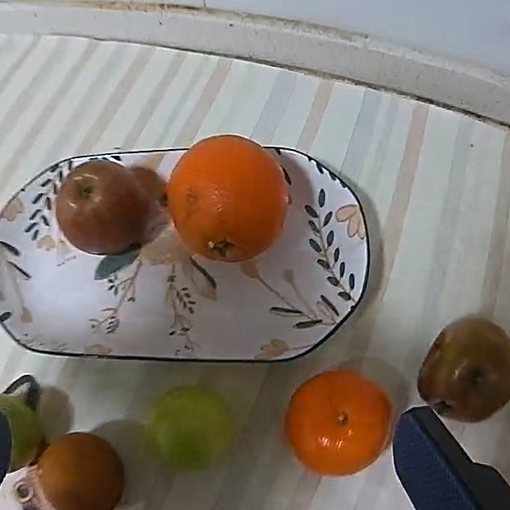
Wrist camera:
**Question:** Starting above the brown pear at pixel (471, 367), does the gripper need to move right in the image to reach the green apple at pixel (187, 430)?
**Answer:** no

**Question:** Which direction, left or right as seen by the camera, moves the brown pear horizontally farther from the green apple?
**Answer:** right

